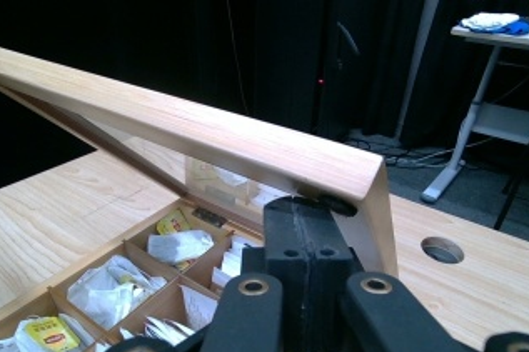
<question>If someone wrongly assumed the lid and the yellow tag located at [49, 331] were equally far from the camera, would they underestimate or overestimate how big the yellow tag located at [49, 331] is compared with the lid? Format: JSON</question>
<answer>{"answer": "underestimate"}</answer>
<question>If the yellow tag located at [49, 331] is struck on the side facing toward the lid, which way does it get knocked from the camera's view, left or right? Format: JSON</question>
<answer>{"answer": "left"}</answer>
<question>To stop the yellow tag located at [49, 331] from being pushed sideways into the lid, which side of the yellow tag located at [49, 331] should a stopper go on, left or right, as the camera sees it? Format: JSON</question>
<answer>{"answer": "right"}</answer>
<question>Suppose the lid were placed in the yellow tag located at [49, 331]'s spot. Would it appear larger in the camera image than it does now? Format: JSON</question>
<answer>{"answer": "no"}</answer>
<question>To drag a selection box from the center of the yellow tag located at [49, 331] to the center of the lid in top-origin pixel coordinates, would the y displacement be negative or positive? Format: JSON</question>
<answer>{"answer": "negative"}</answer>
